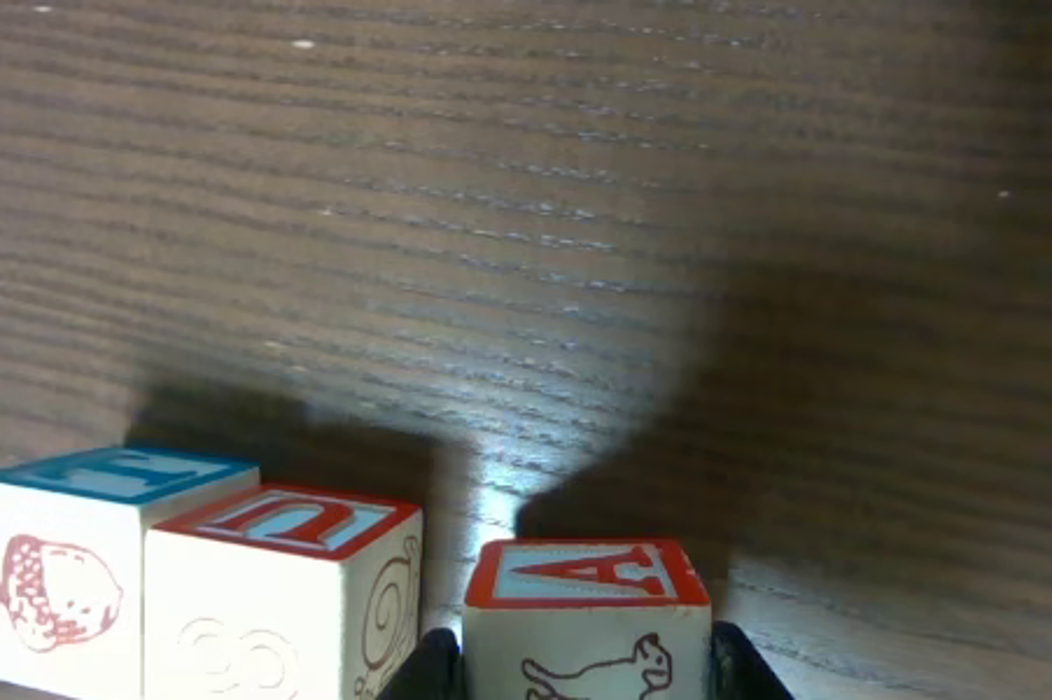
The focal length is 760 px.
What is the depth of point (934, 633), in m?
0.111
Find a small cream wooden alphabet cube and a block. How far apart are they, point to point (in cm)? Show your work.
Small cream wooden alphabet cube: at (281, 570), depth: about 9.9 cm
Block: at (61, 512), depth: about 10.4 cm
Offset across the image: about 3.3 cm
Depth offset = 10.4 - 9.9 = 0.5 cm
Total distance = sqrt(offset across the image^2 + depth offset^2) = sqrt(3.3^2 + 0.5^2) = 3.3 cm
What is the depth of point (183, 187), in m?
0.128
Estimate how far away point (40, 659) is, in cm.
10.7
